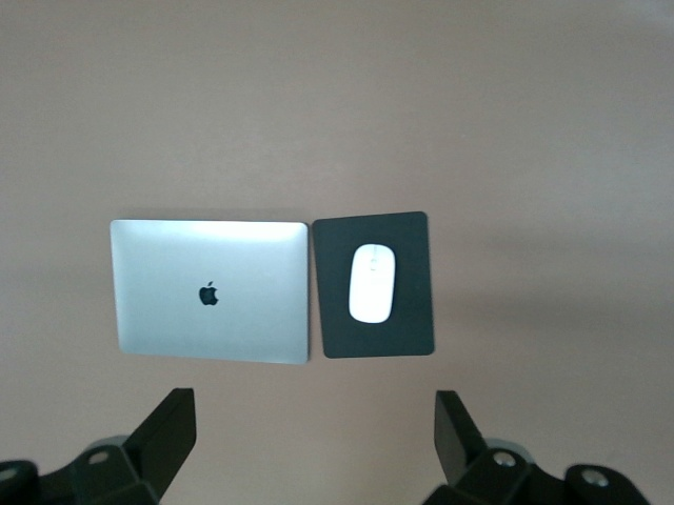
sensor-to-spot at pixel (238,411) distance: 642 millimetres
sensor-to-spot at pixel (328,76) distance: 560 millimetres
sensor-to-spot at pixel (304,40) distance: 557 millimetres
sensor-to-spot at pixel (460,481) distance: 93 millimetres
